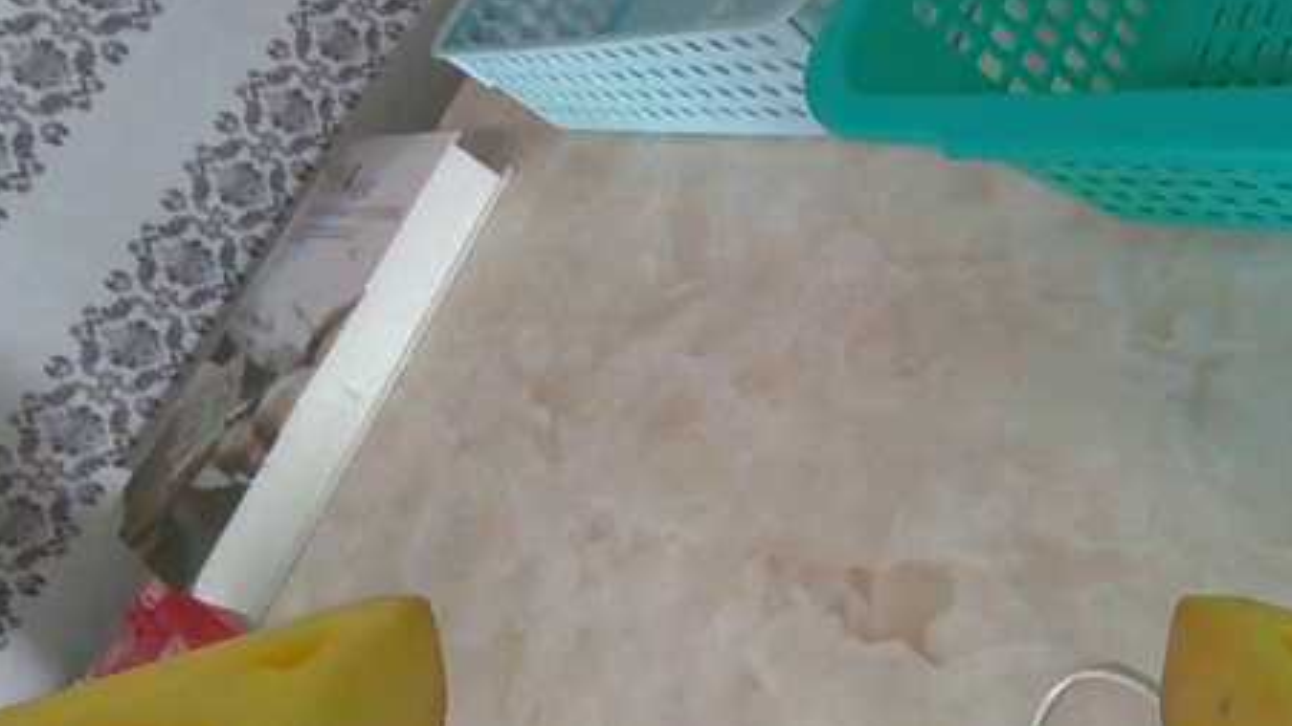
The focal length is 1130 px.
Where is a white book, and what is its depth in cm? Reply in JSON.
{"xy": [245, 457], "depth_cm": 57.2}
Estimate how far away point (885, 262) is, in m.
0.408
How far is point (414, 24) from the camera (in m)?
0.815
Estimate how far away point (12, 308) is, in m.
0.660
